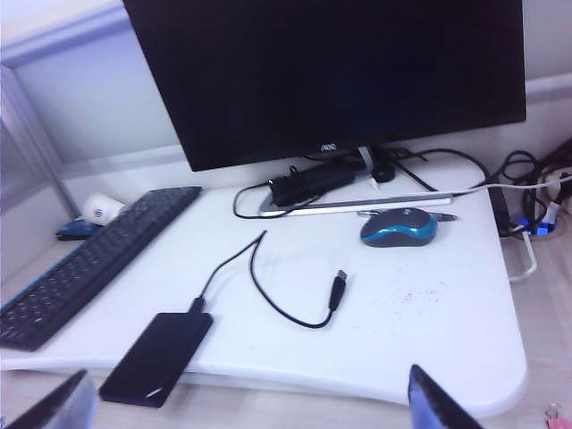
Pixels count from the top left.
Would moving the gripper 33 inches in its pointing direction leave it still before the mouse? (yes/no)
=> No
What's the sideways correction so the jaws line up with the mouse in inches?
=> 5.3 inches right
